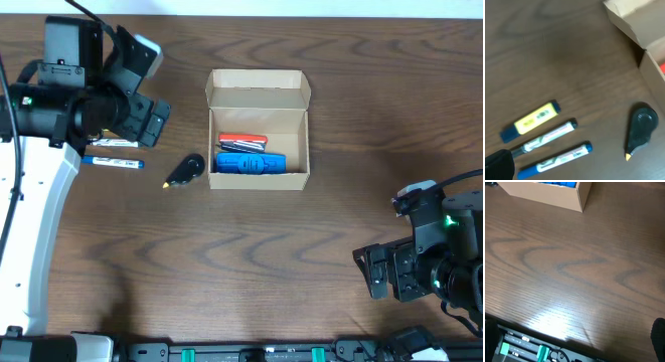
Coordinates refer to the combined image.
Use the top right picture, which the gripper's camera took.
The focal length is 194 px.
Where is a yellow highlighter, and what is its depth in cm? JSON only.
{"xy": [531, 121], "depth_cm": 34.5}
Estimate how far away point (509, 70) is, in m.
0.38
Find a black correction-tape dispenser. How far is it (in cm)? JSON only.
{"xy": [641, 124], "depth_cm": 33.0}
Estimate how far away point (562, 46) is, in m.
0.38
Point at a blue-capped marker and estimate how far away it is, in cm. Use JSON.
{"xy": [554, 159], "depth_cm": 33.3}
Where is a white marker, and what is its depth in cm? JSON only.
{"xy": [543, 139], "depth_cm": 34.0}
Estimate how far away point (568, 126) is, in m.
0.34
